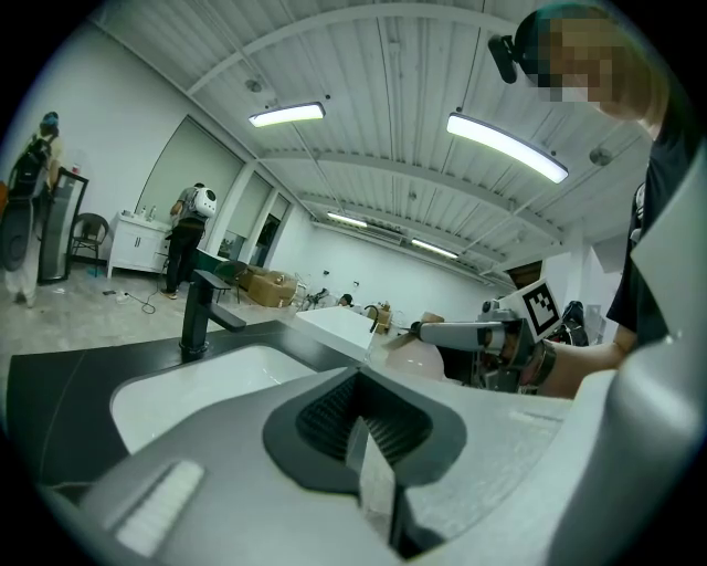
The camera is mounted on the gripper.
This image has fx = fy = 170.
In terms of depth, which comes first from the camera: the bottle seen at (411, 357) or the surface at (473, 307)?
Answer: the bottle seen at (411, 357)
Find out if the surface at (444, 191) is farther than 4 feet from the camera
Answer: yes
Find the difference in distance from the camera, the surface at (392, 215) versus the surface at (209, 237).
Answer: 3.4 feet
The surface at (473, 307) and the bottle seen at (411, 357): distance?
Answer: 17.8 feet
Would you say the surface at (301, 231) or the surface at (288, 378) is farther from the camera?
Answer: the surface at (301, 231)
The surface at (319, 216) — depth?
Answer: 15.5 feet
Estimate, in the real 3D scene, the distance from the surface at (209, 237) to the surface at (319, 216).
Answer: 9.8 feet
